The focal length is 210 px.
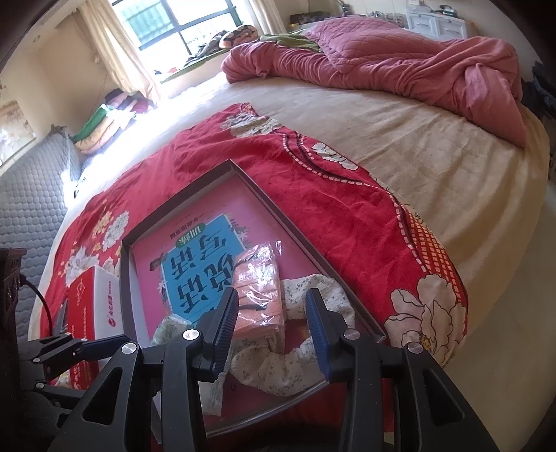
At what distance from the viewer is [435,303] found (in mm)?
140

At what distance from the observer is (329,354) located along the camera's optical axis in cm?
6.9

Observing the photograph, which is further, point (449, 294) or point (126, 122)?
point (126, 122)

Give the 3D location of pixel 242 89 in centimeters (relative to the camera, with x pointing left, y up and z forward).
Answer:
(12.9, 60.5, 71.7)

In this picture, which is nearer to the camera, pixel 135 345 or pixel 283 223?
pixel 135 345

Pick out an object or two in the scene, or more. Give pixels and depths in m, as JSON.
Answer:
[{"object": "floral cloth", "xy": [296, 295], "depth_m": 0.165}, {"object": "orange pack", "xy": [259, 296], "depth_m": 0.161}]

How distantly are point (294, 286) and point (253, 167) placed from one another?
0.212 meters

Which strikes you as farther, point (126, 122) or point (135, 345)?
point (126, 122)

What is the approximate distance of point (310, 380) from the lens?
5.26 inches

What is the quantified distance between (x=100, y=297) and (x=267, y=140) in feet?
1.093

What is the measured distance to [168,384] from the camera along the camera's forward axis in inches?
1.91

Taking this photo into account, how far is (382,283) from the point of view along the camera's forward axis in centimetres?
16.4

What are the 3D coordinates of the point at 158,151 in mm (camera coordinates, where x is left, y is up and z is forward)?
(367, 273, 570)

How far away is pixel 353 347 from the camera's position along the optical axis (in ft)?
0.224

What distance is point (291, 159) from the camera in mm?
292

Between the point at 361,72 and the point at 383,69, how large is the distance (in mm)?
59

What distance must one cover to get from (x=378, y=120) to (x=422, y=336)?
0.347 m

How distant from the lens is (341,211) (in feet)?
0.732
